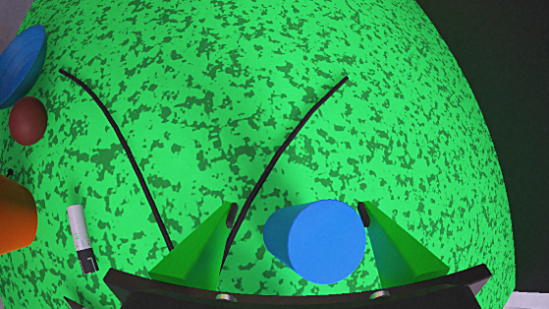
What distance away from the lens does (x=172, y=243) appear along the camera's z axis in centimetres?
13.9

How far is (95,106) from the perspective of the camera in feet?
0.49

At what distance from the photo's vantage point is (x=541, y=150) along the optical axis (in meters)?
0.17

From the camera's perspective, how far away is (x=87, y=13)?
6.76 inches

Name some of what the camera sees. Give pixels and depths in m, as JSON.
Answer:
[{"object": "cylinder", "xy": [317, 239], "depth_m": 0.093}, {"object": "ball", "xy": [39, 121], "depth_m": 0.114}, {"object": "battery", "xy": [82, 239], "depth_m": 0.112}]

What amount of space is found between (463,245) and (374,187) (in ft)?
0.53

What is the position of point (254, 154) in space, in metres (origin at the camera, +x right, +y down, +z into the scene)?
(-0.015, 0.000, 0.169)

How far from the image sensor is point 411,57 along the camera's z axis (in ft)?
0.83

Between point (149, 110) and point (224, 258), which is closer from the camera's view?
point (224, 258)

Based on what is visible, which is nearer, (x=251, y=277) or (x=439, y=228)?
(x=251, y=277)

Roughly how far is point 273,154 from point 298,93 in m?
0.06

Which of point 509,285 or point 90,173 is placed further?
point 509,285

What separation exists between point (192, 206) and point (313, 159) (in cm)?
9.9

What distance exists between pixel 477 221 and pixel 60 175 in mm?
465

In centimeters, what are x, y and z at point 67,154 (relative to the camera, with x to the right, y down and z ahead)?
(-17.6, -0.2, 13.5)

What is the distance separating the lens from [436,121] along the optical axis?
0.23 metres

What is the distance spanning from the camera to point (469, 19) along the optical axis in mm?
234

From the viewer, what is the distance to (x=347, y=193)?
176 millimetres
